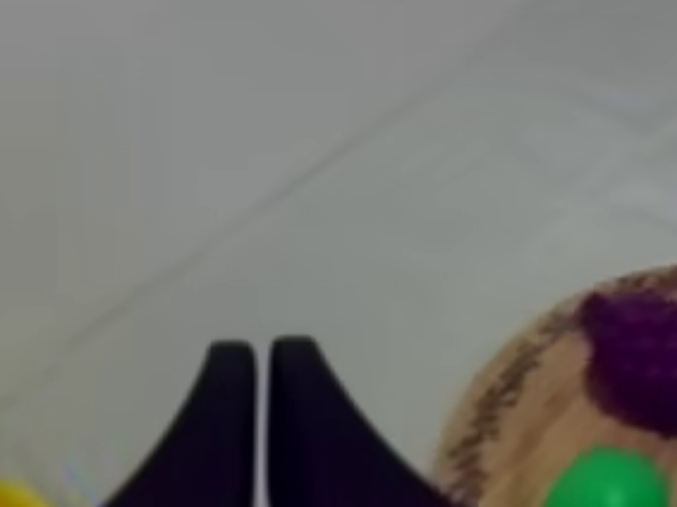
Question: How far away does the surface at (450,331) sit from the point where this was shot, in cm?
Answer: About 66 cm.

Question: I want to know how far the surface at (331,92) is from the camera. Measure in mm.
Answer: About 808 mm.

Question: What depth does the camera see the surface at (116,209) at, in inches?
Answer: That's 28 in.

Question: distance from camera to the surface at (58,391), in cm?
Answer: I'd estimate 72 cm.

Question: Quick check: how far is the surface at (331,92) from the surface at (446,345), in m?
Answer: Best guess: 0.27 m.

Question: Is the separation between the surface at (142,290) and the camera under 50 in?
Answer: yes

